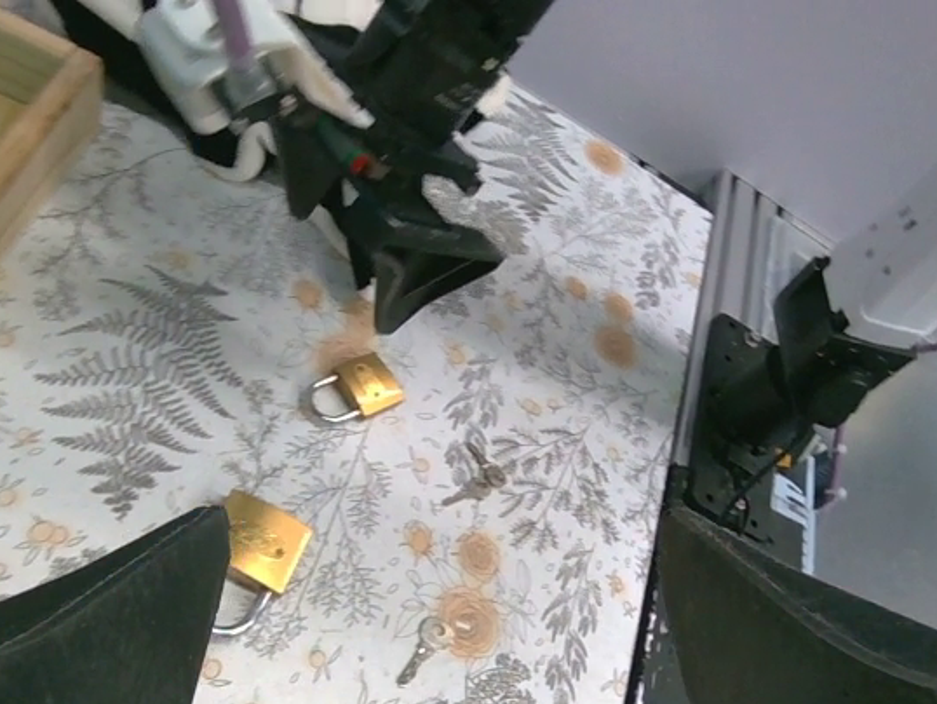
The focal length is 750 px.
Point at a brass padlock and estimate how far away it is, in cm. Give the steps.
Position in the image: (361, 379)
Opposite edges: (341, 365), (365, 417)
Size in pixels = sqrt((365 - 341)**2 + (417 - 365)**2) = 57 px
True size ~ 3.6 cm
Depth = focal length * true size / size in pixels = 750 * 3.6 / 57 = 47.4 cm
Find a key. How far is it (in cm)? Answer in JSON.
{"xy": [432, 628], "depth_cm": 41.3}
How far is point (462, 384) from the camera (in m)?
0.500
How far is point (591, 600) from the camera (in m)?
0.464
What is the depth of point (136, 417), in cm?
39.8
